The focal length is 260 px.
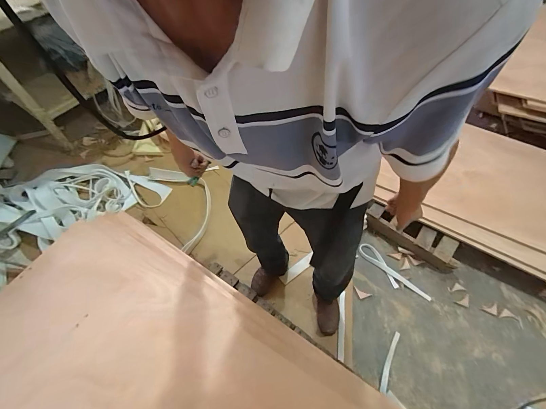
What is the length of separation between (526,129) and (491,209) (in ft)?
3.570

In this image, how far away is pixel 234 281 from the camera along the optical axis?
118.5 cm

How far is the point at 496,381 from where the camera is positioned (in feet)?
3.603

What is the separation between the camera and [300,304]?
1255mm

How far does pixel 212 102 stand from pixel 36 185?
1888 mm

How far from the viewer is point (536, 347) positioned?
1.186 metres

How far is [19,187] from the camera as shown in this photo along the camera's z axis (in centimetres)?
153.0

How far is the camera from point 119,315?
85.2 centimetres

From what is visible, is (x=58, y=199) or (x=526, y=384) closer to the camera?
(x=526, y=384)

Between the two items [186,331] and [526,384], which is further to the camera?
[526,384]

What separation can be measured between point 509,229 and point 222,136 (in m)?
1.681

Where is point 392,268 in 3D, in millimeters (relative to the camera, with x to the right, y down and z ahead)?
(620, 336, 1336)

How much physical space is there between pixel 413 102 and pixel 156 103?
0.844 ft

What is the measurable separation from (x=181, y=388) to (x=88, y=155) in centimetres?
161.9

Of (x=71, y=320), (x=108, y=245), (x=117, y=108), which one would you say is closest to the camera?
(x=71, y=320)

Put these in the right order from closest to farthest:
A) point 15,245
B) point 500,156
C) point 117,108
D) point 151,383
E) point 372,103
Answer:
point 372,103, point 151,383, point 15,245, point 500,156, point 117,108

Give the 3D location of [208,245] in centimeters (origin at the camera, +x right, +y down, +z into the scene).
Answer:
(-34.7, 22.0, 138.0)

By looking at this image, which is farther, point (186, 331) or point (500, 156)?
point (500, 156)

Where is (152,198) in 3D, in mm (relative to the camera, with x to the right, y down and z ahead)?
(-729, -36, 1547)

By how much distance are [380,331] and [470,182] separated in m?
0.968

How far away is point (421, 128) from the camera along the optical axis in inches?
10.25

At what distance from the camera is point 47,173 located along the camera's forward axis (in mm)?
1631

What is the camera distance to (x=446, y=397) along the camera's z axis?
1.050 meters
